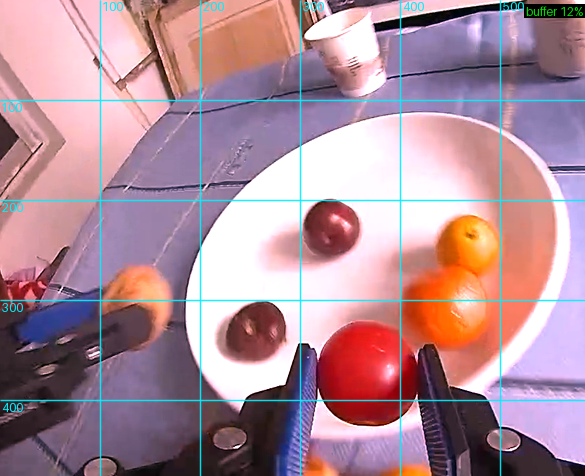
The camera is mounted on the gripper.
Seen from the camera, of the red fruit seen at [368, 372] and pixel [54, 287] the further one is pixel [54, 287].
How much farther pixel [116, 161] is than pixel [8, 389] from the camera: 135.7 cm.
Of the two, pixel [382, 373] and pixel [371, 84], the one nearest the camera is pixel [382, 373].
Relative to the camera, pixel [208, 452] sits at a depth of 7.2 cm.
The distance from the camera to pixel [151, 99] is 157.0 cm.
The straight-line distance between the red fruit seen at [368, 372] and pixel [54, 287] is 51.0 cm.
